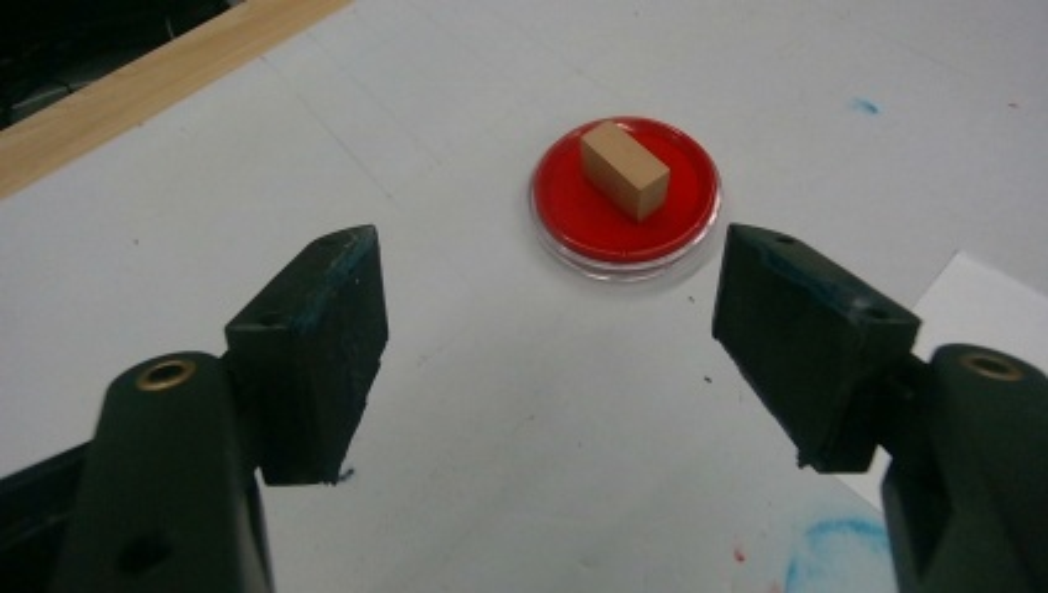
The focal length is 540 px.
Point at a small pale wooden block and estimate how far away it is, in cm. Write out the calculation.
Pixel: (626, 171)
Endpoints: (583, 135), (662, 203)
Size in pixels = √((662 - 583)² + (203 - 135)²) = 104 px
Actual size ≈ 4.0 cm
Depth = focal length · actual size / size in pixels = 540 · 4.0 / 104 = 20.8 cm
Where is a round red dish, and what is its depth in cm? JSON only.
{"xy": [609, 240], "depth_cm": 21.3}
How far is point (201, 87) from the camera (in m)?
0.318
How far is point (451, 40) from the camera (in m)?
0.305
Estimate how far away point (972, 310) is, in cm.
19.6
